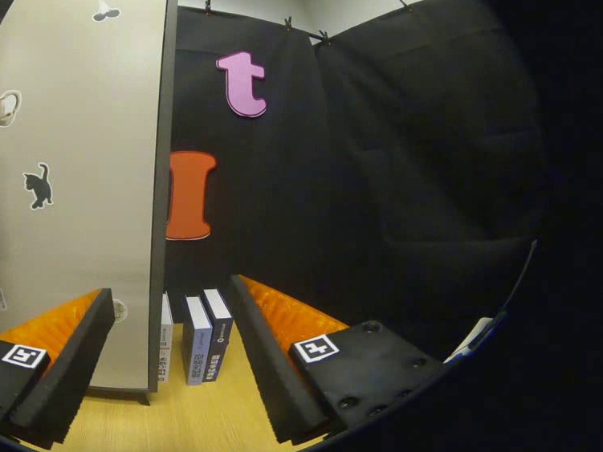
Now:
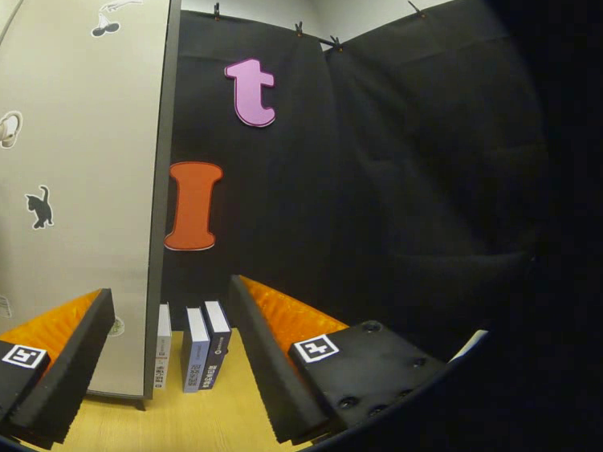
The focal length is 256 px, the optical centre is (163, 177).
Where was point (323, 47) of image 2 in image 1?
[312, 41]
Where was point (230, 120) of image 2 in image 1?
[222, 111]
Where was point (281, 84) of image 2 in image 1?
[271, 76]
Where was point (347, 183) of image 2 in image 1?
[338, 173]
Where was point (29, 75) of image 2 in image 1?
[29, 57]
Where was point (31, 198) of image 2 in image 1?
[30, 177]
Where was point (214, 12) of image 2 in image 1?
[206, 7]
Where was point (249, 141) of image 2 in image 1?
[241, 131]
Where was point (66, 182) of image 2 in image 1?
[65, 163]
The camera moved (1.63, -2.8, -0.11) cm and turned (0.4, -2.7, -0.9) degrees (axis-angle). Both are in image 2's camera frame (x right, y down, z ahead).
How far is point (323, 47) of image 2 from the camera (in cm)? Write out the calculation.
Same point in image 1: (312, 41)
Lens distortion: too large to triangulate
Estimated depth ≈ 81.5 cm
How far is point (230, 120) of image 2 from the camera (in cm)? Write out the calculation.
Same point in image 1: (222, 111)
Lens distortion: too large to triangulate
Estimated depth ≈ 79.6 cm
